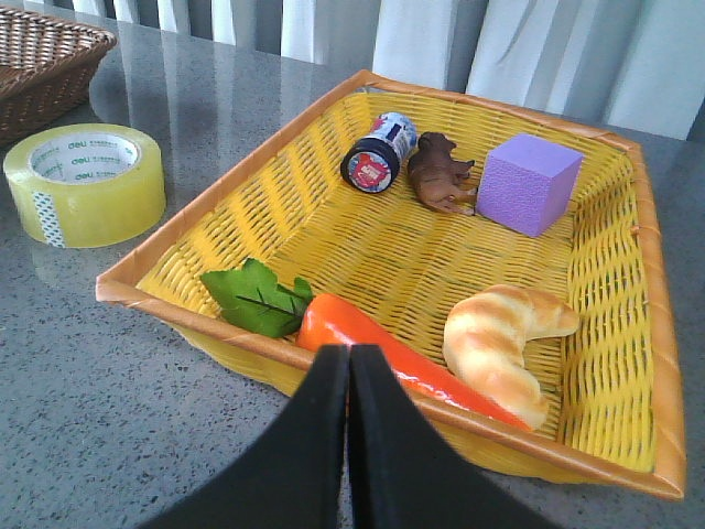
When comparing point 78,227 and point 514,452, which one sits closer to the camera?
point 514,452

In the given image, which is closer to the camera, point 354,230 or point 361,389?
point 361,389

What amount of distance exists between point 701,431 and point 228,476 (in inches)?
14.37

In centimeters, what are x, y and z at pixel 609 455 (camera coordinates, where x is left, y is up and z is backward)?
(-12.6, -9.8, -26.4)

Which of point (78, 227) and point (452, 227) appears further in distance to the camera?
point (452, 227)

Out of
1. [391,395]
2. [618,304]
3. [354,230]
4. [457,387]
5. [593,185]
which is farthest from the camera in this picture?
[593,185]

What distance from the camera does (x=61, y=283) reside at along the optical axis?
0.375m

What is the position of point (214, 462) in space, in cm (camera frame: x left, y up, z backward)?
(7.1, -11.0, -28.6)

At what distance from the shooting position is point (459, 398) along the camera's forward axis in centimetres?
28.5

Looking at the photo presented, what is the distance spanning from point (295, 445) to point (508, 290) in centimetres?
29.8

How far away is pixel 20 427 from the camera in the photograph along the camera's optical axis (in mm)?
289

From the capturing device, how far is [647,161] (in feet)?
2.034

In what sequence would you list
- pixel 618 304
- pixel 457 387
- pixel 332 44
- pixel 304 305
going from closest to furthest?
1. pixel 457 387
2. pixel 304 305
3. pixel 618 304
4. pixel 332 44

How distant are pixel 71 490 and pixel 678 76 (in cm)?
71.8

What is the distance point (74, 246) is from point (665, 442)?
39.0 cm

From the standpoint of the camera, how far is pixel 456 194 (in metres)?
0.479

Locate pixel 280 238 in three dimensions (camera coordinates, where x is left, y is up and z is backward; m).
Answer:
(0.053, 0.010, -0.415)

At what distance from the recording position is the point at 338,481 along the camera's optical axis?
0.239 feet

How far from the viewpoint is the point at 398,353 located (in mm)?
299

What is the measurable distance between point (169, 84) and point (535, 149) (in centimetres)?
43.6

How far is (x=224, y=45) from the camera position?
2.529ft

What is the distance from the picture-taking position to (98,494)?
0.268m

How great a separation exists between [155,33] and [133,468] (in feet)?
2.193
